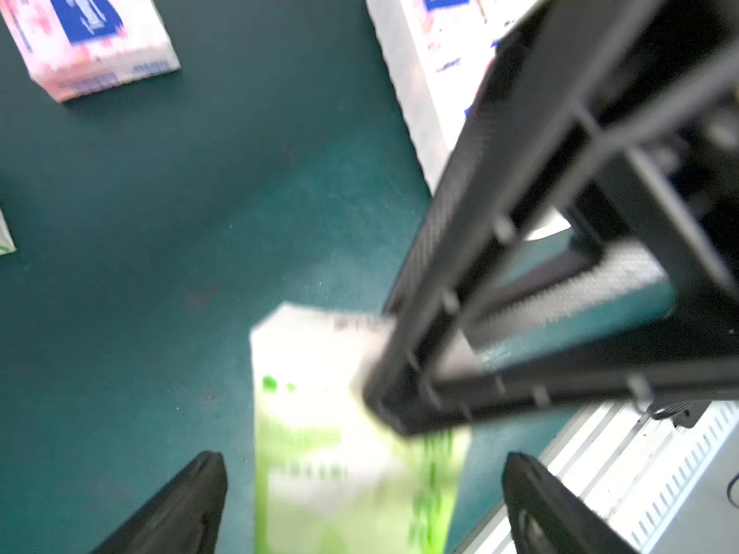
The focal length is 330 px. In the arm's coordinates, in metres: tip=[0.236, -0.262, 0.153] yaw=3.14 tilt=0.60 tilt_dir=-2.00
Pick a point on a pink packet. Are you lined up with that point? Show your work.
Pink packet: pixel (87, 46)
Going straight down, the gripper lands at: (312, 380)
Offset right in the picture ≈ -0.126 m
Offset up in the picture ≈ 0.182 m
Picture right, in the arm's axes = (cos(yaw), sin(yaw)) = (cos(3.14), sin(3.14)) = (-1.000, 0.002)
Picture up, in the arm's axes = (-sin(yaw), cos(yaw)) = (-0.002, -1.000)
Move = offset right × picture right + offset up × picture up = -0.126 × (-1.000, 0.002) + 0.182 × (-0.002, -1.000) = (0.126, -0.182) m
New position = tip + move = (0.236, -0.262) + (0.126, -0.182) = (0.362, -0.444) m
Length of the move = √(0.126² + (-0.182)²) = 0.221 m
Lined up (within 0.02 m)? 0.221 ≥ 0.02, so no
